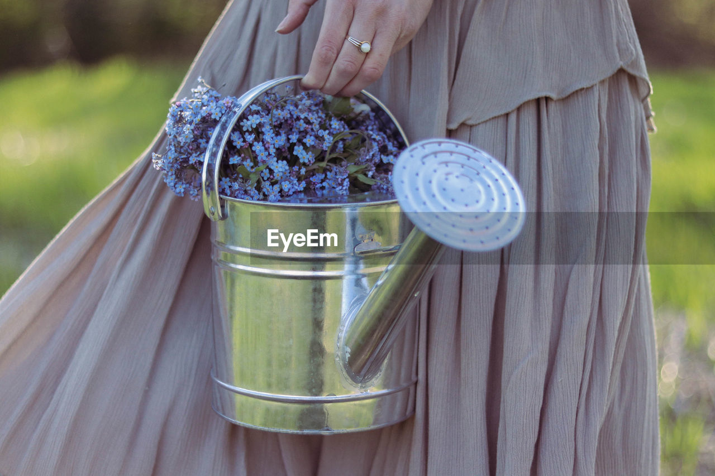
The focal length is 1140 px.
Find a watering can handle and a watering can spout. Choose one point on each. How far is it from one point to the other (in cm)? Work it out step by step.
Watering can handle: at (219, 147), depth ~ 84.2 cm
Watering can spout: at (439, 221), depth ~ 73.1 cm
Gap in the image plane ~ 16.5 cm
Depth gap = 84.2 - 73.1 = 11.1 cm
Distance = sqrt(gap in the image plane**2 + depth gap**2) = sqrt(16.5**2 + 11.1**2) = 19.9 cm
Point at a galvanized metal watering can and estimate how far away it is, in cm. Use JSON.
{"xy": [339, 284], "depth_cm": 84.2}
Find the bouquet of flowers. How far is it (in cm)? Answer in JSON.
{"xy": [281, 147], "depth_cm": 87.5}
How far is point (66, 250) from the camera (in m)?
0.983
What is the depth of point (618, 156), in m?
0.901
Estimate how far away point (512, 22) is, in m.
0.894
